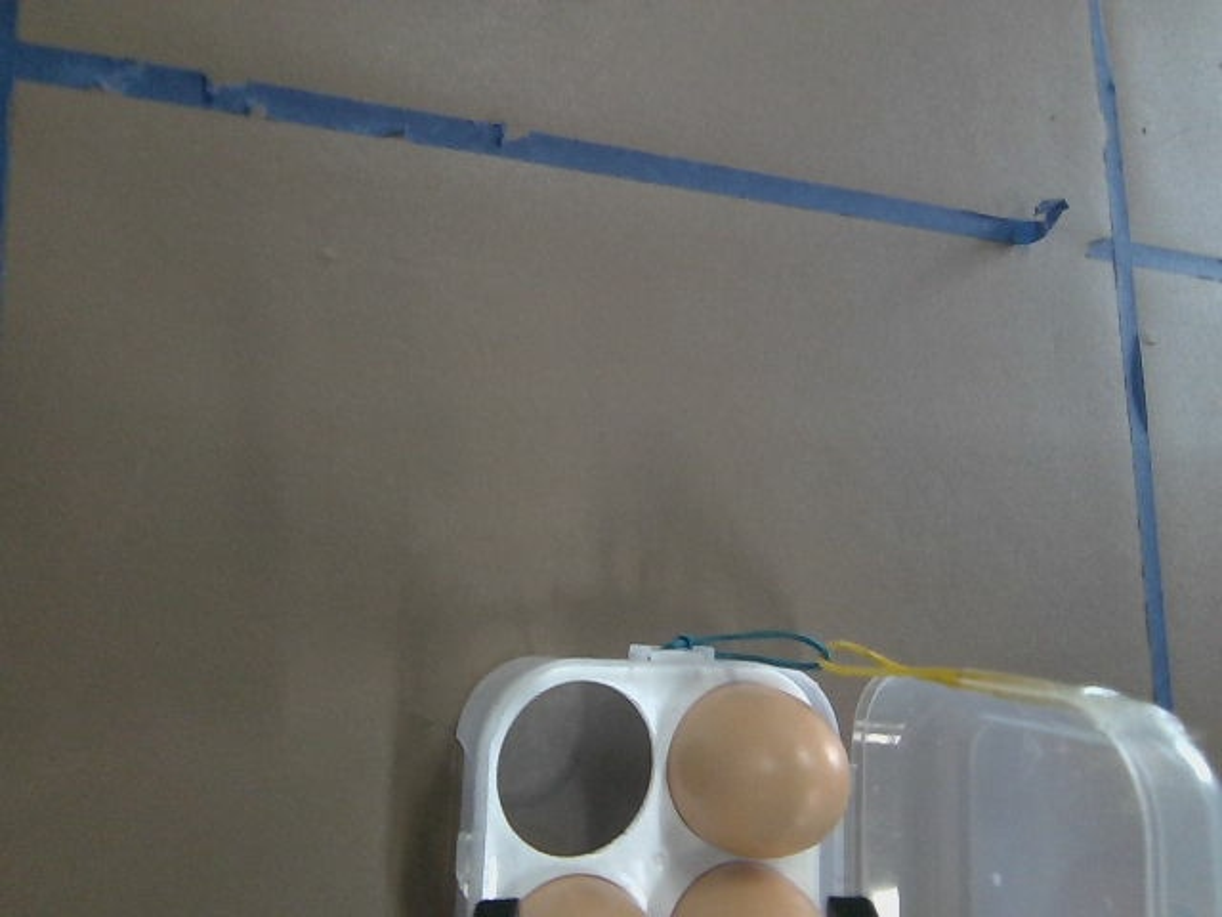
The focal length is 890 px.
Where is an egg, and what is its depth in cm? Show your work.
Pixel: (757, 765)
Endpoints: (677, 732), (842, 815)
Apparent span = sqrt((842 - 677)^2 + (815 - 732)^2) = 185 px
Actual span: about 4.5 cm
Distance = focal length * actual span / apparent span = 890 * 4.5 / 185 = 21.6 cm
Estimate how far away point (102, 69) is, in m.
0.23
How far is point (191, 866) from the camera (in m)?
0.21
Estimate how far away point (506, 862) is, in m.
0.21
